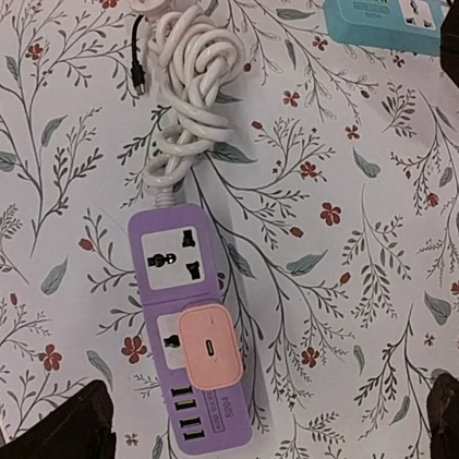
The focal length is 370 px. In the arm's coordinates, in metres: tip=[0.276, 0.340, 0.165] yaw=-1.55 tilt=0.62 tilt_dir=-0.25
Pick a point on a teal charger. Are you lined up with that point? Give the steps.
Teal charger: pixel (364, 14)
Where the gripper would land if lowered straight down: (237, 346)
Error right in the picture ≈ 0.110 m
Error up in the picture ≈ 0.238 m
Picture right, in the arm's axes = (cos(yaw), sin(yaw)) = (cos(-1.55), sin(-1.55)) = (0.021, -1.000)
Picture up, in the arm's axes = (-sin(yaw), cos(yaw)) = (1.000, 0.021)
Move = error right × picture right + error up × picture up = 0.110 × (0.021, -1.000) + 0.238 × (1.000, 0.021) = (0.240, -0.105) m
New position = tip + move = (0.276, 0.340) + (0.240, -0.105) = (0.516, 0.235) m
Distance to move = √(0.240² + (-0.105)²) = 0.262 m
Lined up (within 0.02 m)? 0.262 ≥ 0.02, so no
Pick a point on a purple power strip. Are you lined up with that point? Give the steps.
Purple power strip: pixel (170, 238)
Where the gripper would land if lowered straight down: (237, 346)
Error right in the picture ≈ -0.035 m
Error up in the picture ≈ 0.057 m
Picture right, in the arm's axes = (cos(yaw), sin(yaw)) = (cos(-1.55), sin(-1.55)) = (0.021, -1.000)
Picture up, in the arm's axes = (-sin(yaw), cos(yaw)) = (1.000, 0.021)
Move = error right × picture right + error up × picture up = -0.035 × (0.021, -1.000) + 0.057 × (1.000, 0.021) = (0.056, 0.036) m
New position = tip + move = (0.276, 0.340) + (0.056, 0.036) = (0.332, 0.376) m
Distance to move = √(0.056² + 0.036²) = 0.067 m
Lined up (within 0.02 m)? 0.067 ≥ 0.02, so no
